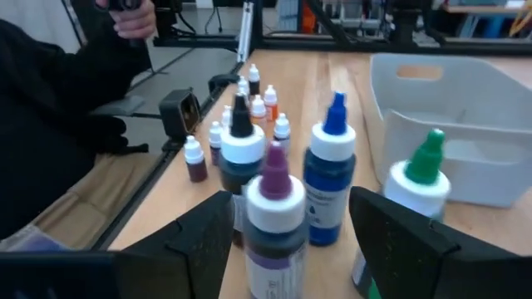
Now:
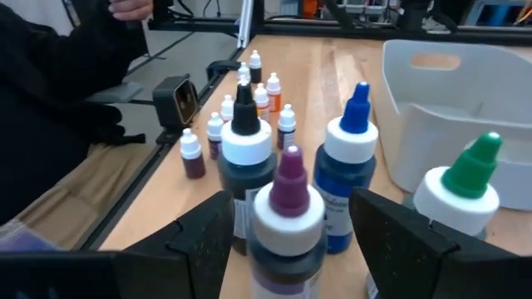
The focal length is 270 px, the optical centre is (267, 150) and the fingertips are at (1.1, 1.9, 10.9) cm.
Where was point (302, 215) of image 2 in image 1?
[285, 198]
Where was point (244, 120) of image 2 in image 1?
[240, 124]
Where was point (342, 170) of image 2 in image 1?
[325, 167]
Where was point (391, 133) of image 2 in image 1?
[378, 137]
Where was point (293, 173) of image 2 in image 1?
[277, 163]
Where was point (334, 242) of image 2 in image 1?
[322, 235]
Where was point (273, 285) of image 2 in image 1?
[263, 259]
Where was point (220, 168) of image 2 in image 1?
[220, 169]
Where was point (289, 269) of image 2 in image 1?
[276, 244]
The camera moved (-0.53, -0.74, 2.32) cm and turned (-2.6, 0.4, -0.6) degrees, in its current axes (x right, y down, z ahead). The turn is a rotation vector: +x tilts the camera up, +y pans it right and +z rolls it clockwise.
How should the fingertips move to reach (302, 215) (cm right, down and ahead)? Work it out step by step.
Same point in image 1: (285, 198)
Lens distortion: small
Without the rotation = (285, 198) rotated by (2.6, -0.4, 0.6) degrees = (283, 186)
Parallax in y = 186 - 215 = -29 px
Pixels from centre = 186 - 150 = 36 px
Depth = (focal length × move down - pixels from centre × move ahead) / parallax = (270 × (-0.74) - 36 × 2.32) / (-29) = (-199.8 - 83.52) / (-29) = -283.32 / (-29) = 9.8 cm
Right of the camera = (x - centre x) × depth / focal length = (302 - 267) × 9.8 / 270 = 1.3 cm
Down from the camera = (y - centre y) × depth / focal length = (215 - 150) × 9.8 / 270 = 2.4 cm
Offset = (right, down, depth) - fingertips = (1.3, 2.4, 9.8) - (1.1, 1.9, 10.9) = (0.2, 0.5, -1.1) cm
Between the fingers? yes
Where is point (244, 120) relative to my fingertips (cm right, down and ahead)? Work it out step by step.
Same point in image 1: (240, 124)
Lens distortion: small
Without the rotation = (240, 124) rotated by (2.6, -0.4, 0.6) degrees = (238, 111)
Parallax in y = 111 - 120 = -9 px, too small to triangulate
Depth ≈ 13.5 cm
Right of the camera = (x - centre x) × depth / focal length = (244 - 267) × 13.5 / 270 = -1.1 cm
Down from the camera = (y - centre y) × depth / focal length = (120 - 150) × 13.5 / 270 = -1.5 cm
Offset = (right, down, depth) - fingertips = (-1.1, -1.5, 13.5) - (1.1, 1.9, 10.9) = (-2.2, -3.4, 2.6) cm
Between the fingers? no
